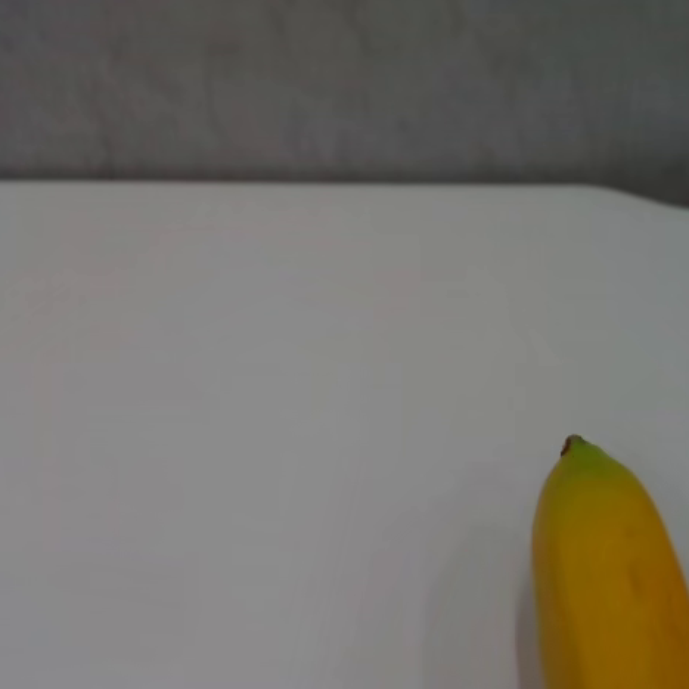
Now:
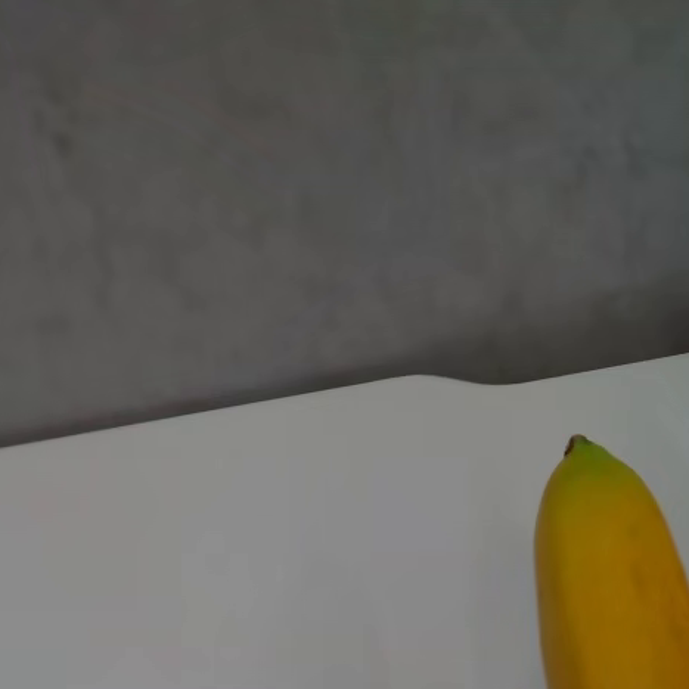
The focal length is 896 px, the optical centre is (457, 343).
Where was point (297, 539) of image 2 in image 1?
[460, 322]
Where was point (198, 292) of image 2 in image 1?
[395, 49]
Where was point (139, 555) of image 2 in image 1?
[294, 307]
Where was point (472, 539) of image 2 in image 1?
[653, 356]
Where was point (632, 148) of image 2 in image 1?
out of view
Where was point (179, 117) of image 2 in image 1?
out of view
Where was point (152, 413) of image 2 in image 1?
[319, 188]
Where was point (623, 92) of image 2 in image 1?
out of view
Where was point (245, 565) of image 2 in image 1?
[403, 336]
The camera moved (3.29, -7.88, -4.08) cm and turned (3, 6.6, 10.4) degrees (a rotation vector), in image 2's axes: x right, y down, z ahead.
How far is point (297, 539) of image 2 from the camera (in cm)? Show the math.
In image 1: (460, 322)
Lens distortion: small
With the camera's turn undone = (460, 322) rotated by (-3, -6.6, -10.4) degrees = (357, 378)
Parallax in y = 378 − 539 = -161 px
Pixels from centre = 378 − 343 = 35 px
Depth = (focal length × move down − pixels from centre × move ahead) ÷ parallax = (896 × (-7.88) − 35 × (-4.08)) ÷ (-161) = (-7060.48 − (-142.8)) ÷ (-161) = -6917.68 ÷ (-161) = 43.0 cm
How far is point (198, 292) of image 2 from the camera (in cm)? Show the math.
In image 1: (395, 49)
Lens distortion: small
With the camera's turn undone = (395, 49) rotated by (-3, -6.6, -10.4) degrees = (244, 120)
Parallax in y = 120 − 292 = -172 px
Pixels from centre = 120 − 343 = -223 px
Depth = (focal length × move down − pixels from centre × move ahead) ÷ parallax = (896 × (-7.88) − (-223) × (-4.08)) ÷ (-172) = (-7060.48 − 909.84) ÷ (-172) = -7970.32 ÷ (-172) = 46.3 cm
